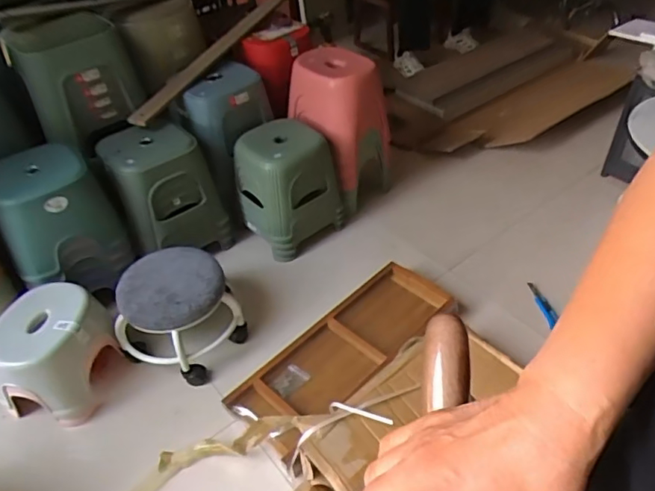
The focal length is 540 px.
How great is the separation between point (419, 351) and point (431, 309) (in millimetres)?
249

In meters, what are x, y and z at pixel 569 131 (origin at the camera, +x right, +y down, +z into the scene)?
(1.045, -0.492, 2.344)

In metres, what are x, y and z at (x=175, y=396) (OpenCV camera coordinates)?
(-0.397, 0.394, 1.414)

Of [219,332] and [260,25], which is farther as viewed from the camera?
[260,25]

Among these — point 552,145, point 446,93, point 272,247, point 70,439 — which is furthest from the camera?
point 446,93

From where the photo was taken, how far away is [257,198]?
68.90 inches

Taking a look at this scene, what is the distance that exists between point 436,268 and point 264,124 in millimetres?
827

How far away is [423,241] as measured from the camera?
2.053 metres

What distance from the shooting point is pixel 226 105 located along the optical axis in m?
1.710

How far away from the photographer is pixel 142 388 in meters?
1.431

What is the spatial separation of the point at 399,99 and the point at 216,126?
1121mm

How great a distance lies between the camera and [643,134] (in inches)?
58.15

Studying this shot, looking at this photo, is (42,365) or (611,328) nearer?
(611,328)

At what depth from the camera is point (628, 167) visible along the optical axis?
6.977ft

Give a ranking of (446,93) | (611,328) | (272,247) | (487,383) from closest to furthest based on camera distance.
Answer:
1. (611,328)
2. (487,383)
3. (272,247)
4. (446,93)

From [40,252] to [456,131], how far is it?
1.756 m

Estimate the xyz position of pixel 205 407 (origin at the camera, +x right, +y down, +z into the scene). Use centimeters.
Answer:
(-31.6, 42.1, 140.7)

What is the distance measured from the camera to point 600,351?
0.882 feet

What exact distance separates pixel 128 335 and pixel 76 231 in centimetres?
32.0

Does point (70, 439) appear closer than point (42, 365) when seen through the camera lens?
No

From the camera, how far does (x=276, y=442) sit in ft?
4.171

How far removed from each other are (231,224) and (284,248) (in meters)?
0.200

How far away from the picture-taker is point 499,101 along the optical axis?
2.641m
